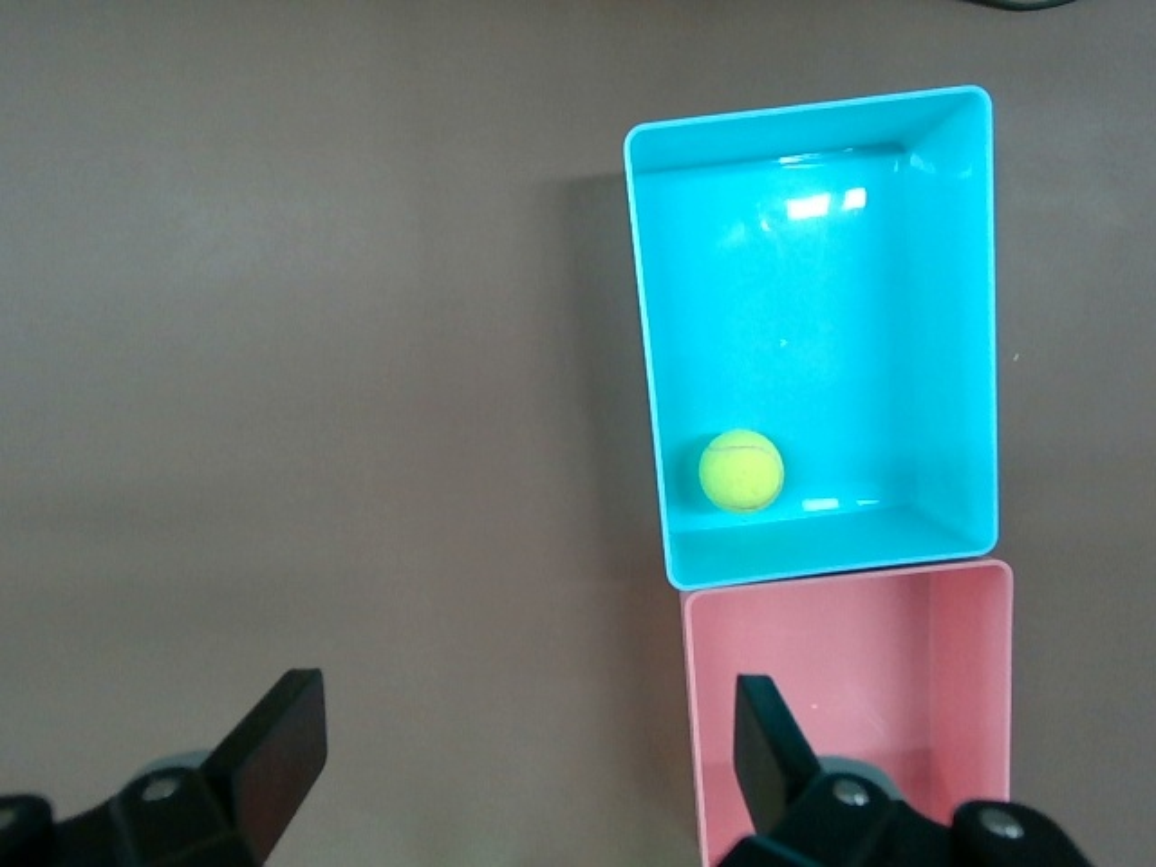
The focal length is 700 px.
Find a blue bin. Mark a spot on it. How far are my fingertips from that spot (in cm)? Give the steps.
Where the fingertips would meet: pixel (536, 690), depth ≈ 16.4 cm
Blue bin: pixel (817, 239), depth ≈ 55.8 cm
Ahead = object depth - fingertip depth = 55.8 - 16.4 = 39.4 cm
Right of the fingertips ≈ 19.9 cm
Down from the fingertips ≈ -21.8 cm
Straight-line distance = √(ahead² + right² + down²) = √(39.4² + 19.9² + (-21.8)²) = 49.2 cm
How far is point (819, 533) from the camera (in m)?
0.557
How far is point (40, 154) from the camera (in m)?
0.542
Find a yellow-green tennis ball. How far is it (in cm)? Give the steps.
Location: (741, 468)
Edges: (699, 471), (783, 471)
Apparent size = 783 - 699 = 84 px
Real size ≈ 6.2 cm
Depth = focal length · real size / apparent size = 700 · 6.2 / 84 = 51.7 cm
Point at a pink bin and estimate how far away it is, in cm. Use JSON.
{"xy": [889, 663], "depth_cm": 61.0}
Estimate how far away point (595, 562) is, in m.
0.601
